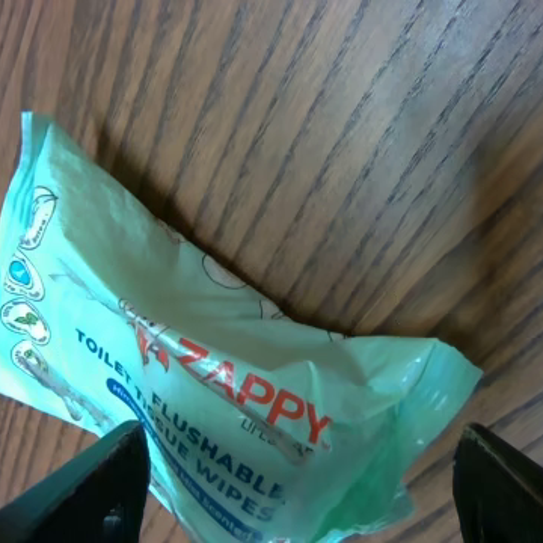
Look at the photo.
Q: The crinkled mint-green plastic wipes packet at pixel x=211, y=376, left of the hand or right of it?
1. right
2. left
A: 2
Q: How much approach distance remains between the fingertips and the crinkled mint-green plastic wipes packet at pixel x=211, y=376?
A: 0.3 in.
